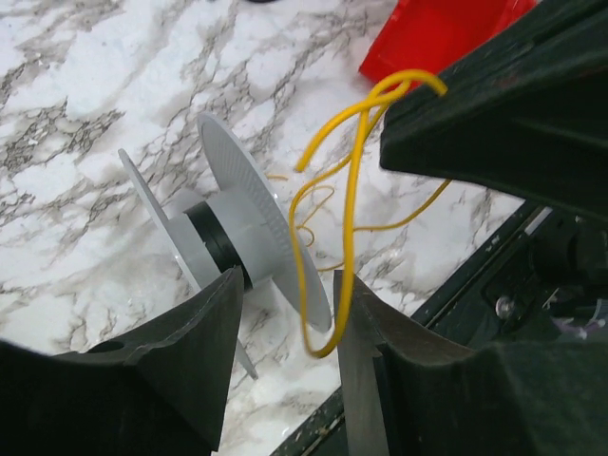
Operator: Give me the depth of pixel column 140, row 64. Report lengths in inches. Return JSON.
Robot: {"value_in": 16.1}
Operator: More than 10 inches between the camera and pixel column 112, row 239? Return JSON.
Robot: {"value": true}
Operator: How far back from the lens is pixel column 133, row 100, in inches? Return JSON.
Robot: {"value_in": 15.8}
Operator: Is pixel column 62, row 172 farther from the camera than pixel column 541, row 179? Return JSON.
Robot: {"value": true}
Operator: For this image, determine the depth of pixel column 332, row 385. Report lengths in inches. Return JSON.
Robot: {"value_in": 15.9}
